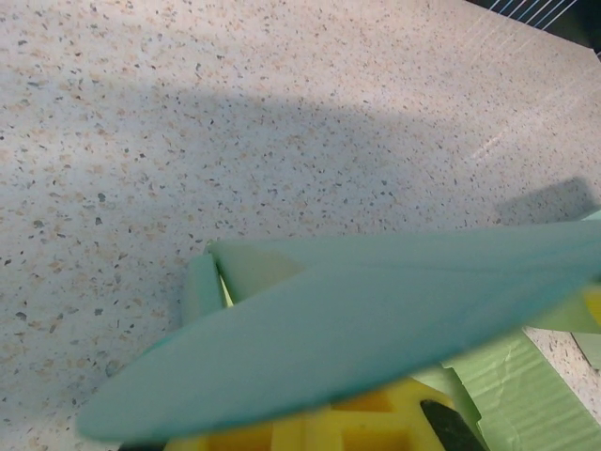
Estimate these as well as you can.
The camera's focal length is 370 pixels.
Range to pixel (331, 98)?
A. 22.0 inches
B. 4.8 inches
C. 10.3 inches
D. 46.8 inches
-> C. 10.3 inches
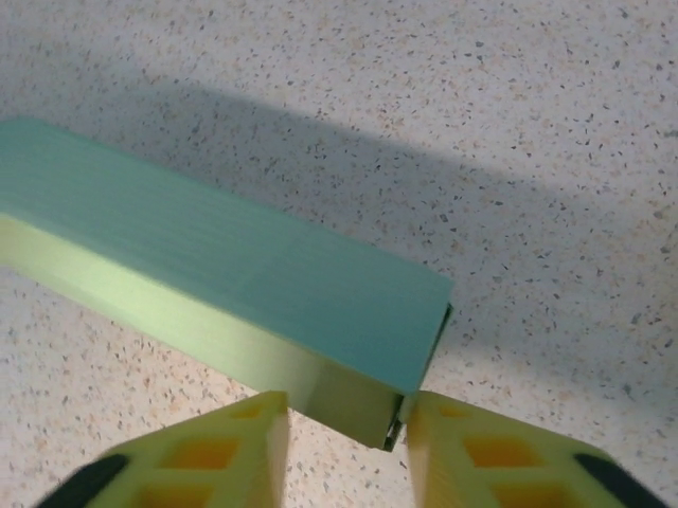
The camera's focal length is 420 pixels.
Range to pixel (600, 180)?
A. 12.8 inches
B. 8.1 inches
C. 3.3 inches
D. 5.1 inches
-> B. 8.1 inches
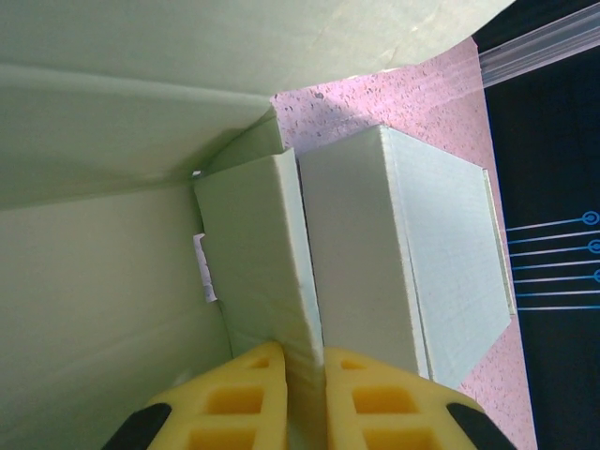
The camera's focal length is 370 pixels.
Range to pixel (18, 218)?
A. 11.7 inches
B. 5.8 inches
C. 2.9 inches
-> C. 2.9 inches
